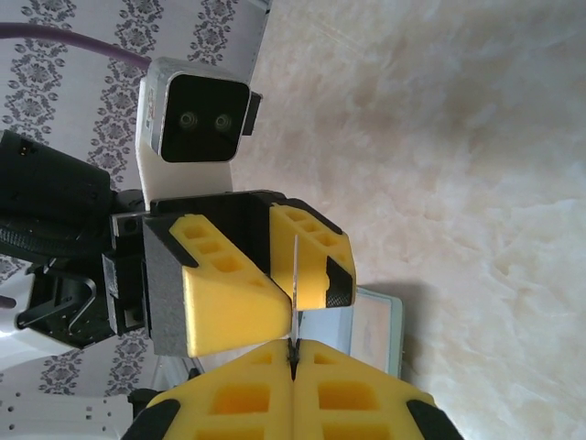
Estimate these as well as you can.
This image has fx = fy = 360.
Question: If you stretched a string from point (319, 128) straight to point (233, 318), how long would it be?
[A] 0.39 m
[B] 0.71 m
[C] 2.37 m
[D] 1.30 m
Answer: A

Question: I'd like the distance from the camera to point (319, 128).
[A] 2.22 m
[B] 0.48 m
[C] 0.22 m
[D] 1.03 m
Answer: B

Question: Point (124, 310) to point (376, 136), how far?
[A] 0.30 m
[B] 0.17 m
Answer: A

